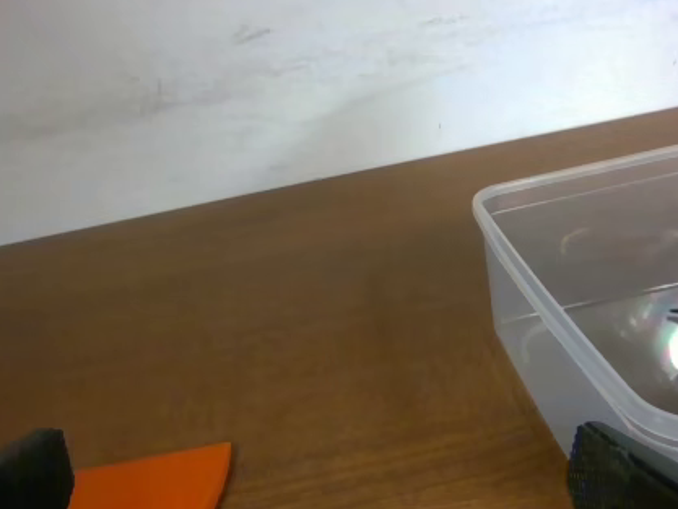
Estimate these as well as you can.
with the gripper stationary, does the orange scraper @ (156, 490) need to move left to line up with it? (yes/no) no
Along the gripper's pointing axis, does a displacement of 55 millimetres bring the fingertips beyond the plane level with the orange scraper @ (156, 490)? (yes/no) no
